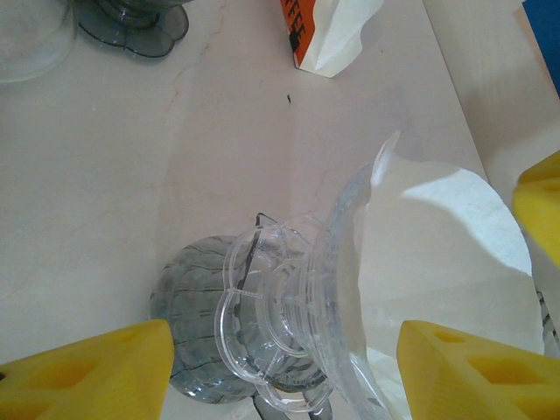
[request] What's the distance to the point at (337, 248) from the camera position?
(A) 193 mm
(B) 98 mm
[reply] B
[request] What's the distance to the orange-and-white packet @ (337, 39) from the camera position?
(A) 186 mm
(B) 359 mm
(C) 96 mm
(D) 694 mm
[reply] B
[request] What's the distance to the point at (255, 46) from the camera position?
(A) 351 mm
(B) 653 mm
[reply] A
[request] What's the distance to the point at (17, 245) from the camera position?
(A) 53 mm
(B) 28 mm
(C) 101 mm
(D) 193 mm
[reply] D
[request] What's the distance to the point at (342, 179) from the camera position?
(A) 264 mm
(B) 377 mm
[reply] B
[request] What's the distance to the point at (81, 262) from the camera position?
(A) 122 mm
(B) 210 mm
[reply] B
